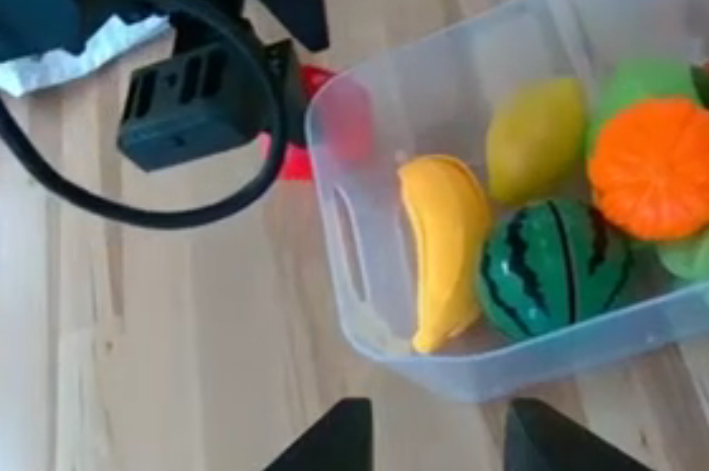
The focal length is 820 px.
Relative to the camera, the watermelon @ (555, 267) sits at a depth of 31.7 centimeters.
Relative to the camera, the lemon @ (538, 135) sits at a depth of 35.3 centimeters.
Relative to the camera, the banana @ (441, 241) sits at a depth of 34.5 centimeters.
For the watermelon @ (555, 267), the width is 5.8 centimeters.
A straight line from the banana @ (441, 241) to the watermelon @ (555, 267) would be 5.2 centimeters long.
